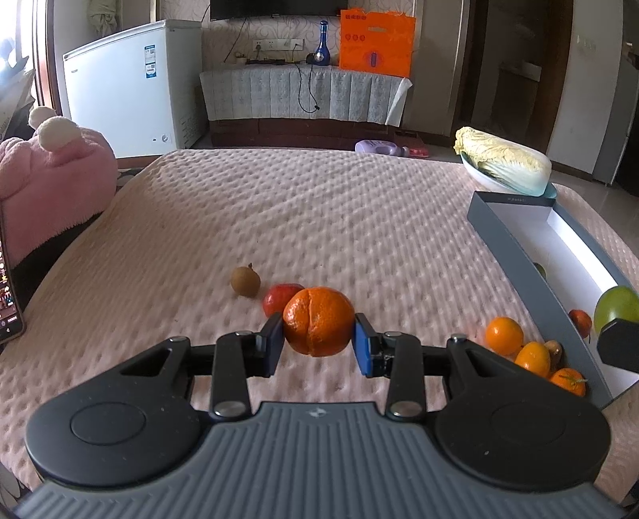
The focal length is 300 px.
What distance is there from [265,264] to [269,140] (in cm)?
161.2

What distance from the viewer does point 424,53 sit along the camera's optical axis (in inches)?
63.82

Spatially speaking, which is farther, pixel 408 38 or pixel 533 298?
pixel 408 38

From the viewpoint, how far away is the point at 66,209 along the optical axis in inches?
10.16

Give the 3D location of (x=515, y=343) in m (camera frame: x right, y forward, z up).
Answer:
(0.158, 0.193, -0.075)

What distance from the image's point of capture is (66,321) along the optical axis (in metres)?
0.202

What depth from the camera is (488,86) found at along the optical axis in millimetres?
2632

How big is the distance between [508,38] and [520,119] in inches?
40.73

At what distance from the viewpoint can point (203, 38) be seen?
5.232ft

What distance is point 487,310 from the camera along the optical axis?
9.78 inches

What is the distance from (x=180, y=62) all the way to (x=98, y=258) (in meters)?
1.632

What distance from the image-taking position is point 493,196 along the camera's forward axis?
0.351 m

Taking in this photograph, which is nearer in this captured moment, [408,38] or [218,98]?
[408,38]

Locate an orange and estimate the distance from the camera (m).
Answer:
(318, 321), 0.134 m

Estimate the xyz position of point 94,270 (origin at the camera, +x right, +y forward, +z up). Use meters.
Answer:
(-0.243, 0.255, -0.022)

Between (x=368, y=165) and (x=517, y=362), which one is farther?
(x=368, y=165)

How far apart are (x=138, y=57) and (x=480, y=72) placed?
3.262 metres

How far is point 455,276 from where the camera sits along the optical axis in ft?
0.927
